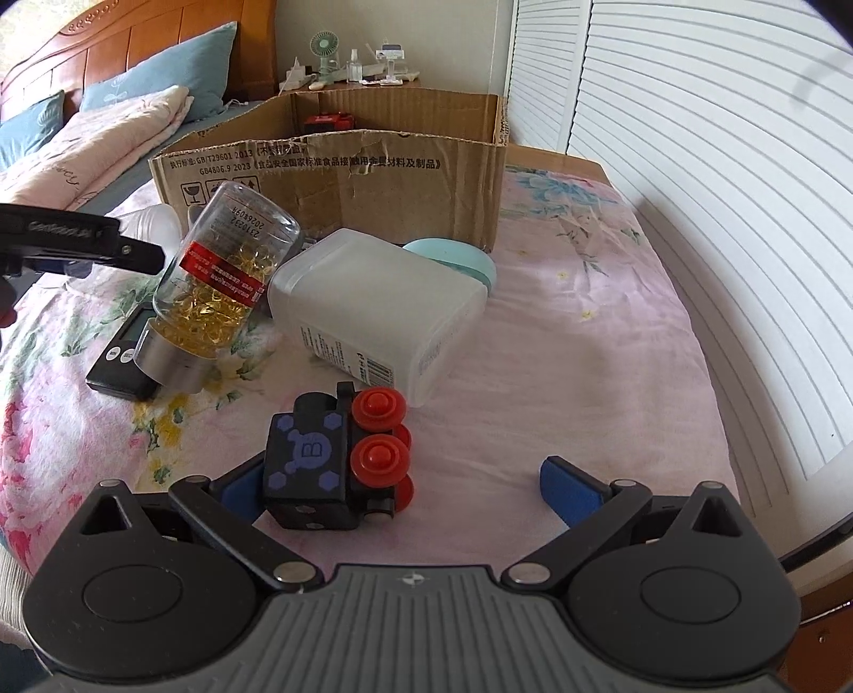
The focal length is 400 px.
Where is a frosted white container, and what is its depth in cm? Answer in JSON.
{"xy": [386, 314], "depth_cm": 15.4}
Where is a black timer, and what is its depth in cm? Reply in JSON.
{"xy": [113, 373], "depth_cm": 17.0}
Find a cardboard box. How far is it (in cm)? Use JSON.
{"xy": [425, 171], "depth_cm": 20.7}
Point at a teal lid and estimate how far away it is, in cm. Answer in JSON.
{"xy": [460, 256], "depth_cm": 21.5}
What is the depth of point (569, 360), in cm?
18.9
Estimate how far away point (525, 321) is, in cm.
20.9
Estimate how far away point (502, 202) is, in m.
0.309
